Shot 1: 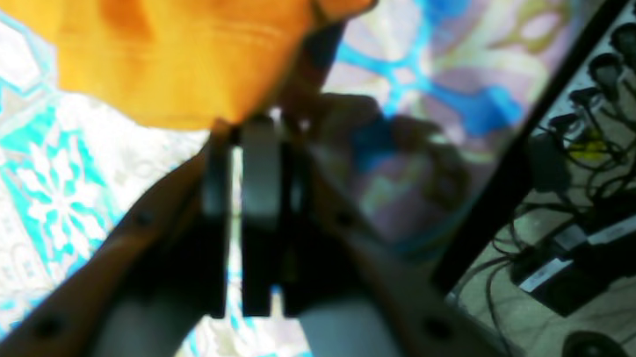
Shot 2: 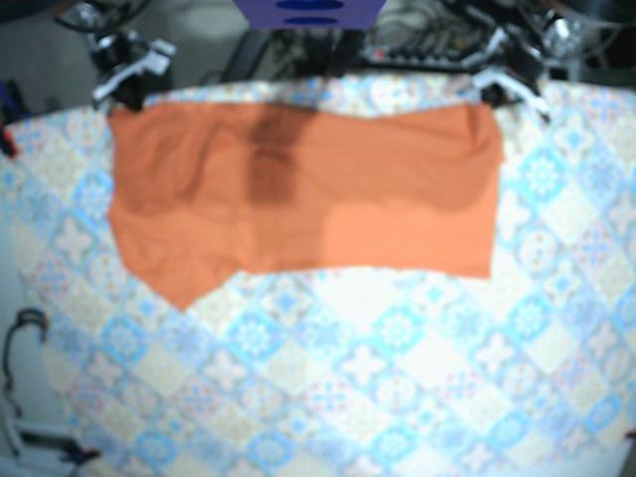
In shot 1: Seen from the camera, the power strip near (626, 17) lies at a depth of 67 centimetres.
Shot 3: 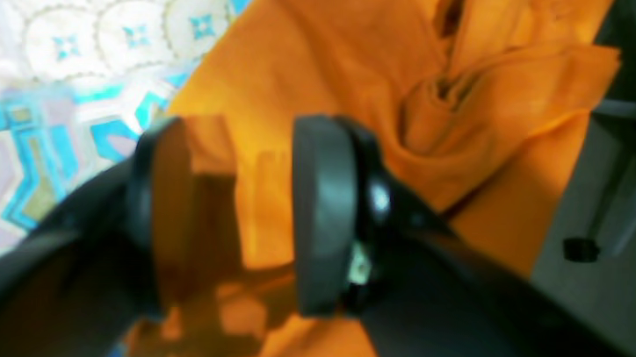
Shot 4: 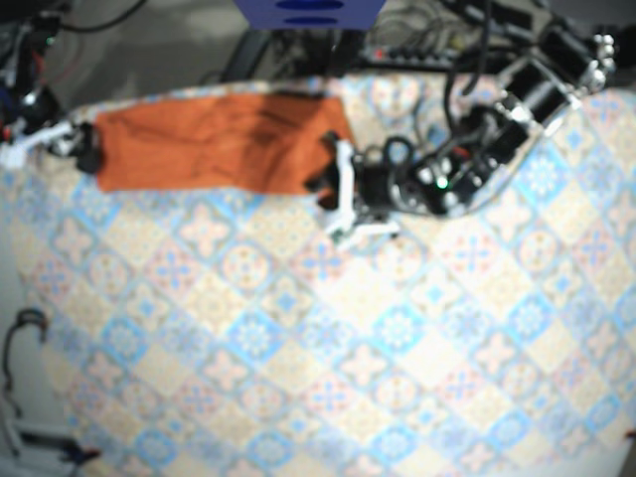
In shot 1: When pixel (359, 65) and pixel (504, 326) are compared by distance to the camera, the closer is pixel (359, 65).
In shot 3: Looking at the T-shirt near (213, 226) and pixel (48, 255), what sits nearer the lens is pixel (48, 255).
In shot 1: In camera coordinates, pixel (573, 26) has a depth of 11 centimetres.
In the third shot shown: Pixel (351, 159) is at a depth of 9 centimetres.
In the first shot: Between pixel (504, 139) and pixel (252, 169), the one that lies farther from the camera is pixel (504, 139).
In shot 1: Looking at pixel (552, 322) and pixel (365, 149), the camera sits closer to pixel (365, 149).
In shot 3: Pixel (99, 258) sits 8 centimetres from the camera.
